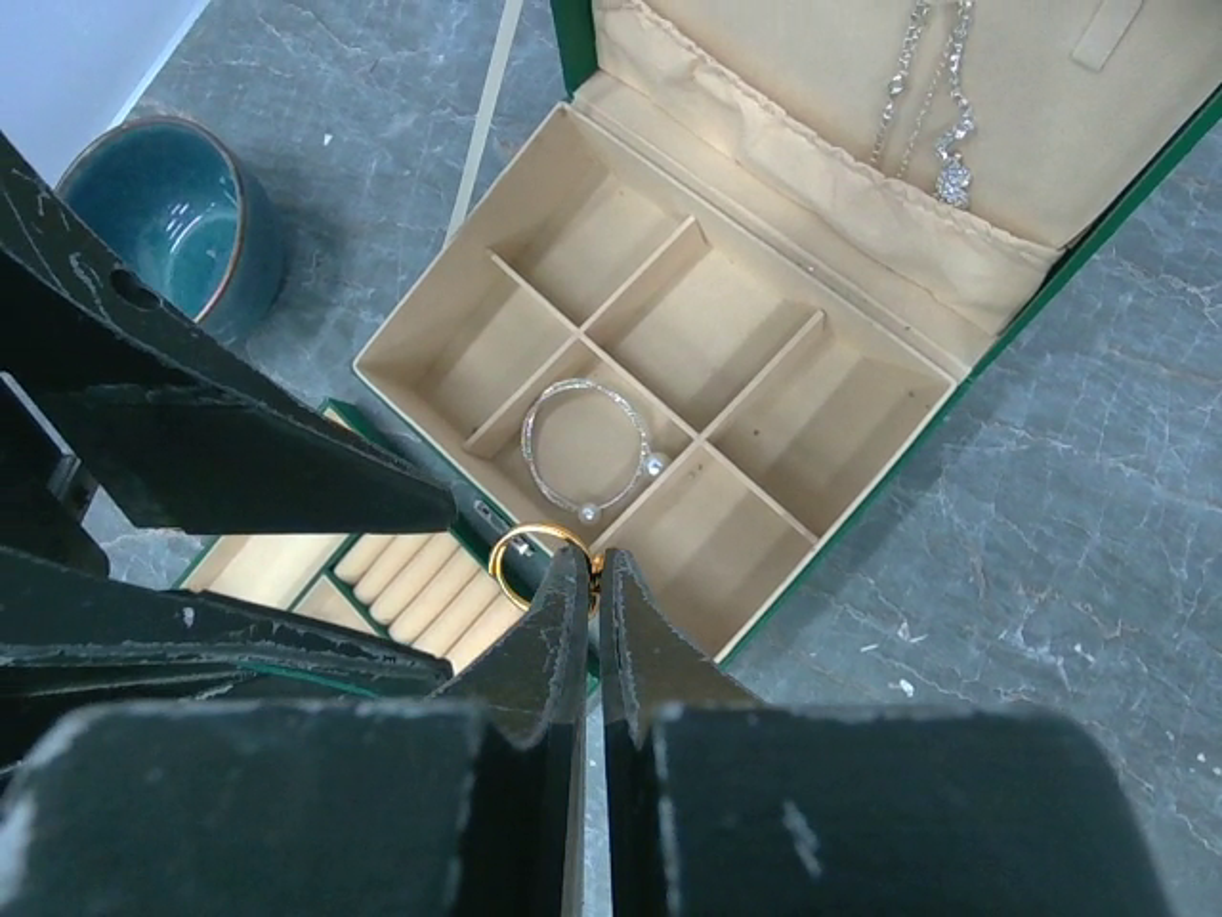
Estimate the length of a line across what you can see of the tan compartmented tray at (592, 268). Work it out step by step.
Real size ≈ 23.0 cm
Edge pixels: (453, 243), (839, 524)
Size in the image = √((839 - 453)² + (524 - 243)²) = 477 px
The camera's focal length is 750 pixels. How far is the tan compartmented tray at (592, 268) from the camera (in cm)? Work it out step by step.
Depth = focal length × real size / size in the image = 750 × 23.0 / 477 = 36.2 cm
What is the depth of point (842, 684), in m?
0.349
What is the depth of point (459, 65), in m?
0.443
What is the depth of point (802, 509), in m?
0.357
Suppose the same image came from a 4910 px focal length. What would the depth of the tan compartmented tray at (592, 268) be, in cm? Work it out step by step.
Depth = focal length × real size / size in the image = 4910 × 23.0 / 477 = 236.8 cm
